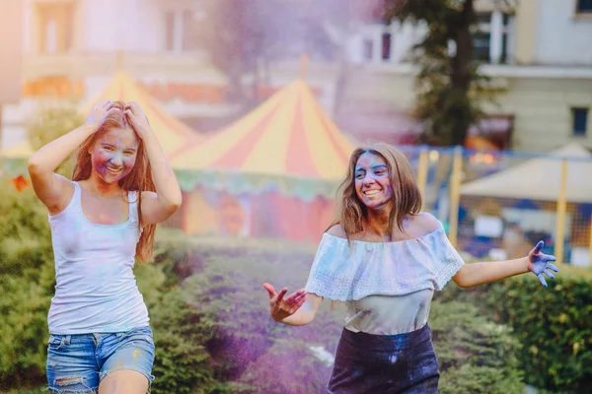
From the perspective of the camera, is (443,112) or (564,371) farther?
(443,112)

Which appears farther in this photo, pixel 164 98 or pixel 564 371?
pixel 164 98

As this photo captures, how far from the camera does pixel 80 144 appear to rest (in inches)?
117

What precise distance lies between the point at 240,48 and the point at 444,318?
1079 centimetres

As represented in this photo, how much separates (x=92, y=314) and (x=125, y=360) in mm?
198

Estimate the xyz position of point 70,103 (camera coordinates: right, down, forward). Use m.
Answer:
(-1.56, -0.65, 5.70)

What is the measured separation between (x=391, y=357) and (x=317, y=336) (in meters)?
1.74

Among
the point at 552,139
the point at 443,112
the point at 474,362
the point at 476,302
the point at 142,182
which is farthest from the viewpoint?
the point at 552,139

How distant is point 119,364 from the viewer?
2754mm

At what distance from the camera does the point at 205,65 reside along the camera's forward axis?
21.4 metres

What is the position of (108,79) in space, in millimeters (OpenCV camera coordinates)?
(-5207, -3266, 22781)

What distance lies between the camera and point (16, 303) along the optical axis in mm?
4508

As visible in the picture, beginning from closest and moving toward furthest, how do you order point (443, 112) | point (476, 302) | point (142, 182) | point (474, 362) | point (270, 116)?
point (142, 182), point (474, 362), point (476, 302), point (270, 116), point (443, 112)

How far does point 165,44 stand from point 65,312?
63.7 feet

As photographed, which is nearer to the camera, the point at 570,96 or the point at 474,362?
the point at 474,362

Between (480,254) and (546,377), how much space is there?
19.4 ft

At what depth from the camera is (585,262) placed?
1108 cm

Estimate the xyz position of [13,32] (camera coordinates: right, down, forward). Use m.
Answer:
(-2.00, -1.16, 5.83)

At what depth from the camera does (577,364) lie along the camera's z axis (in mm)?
6242

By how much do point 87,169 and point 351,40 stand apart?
16.2m

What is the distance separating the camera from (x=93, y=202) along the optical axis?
296 cm

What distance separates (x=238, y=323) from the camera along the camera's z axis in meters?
4.66

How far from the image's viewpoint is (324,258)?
3.03m
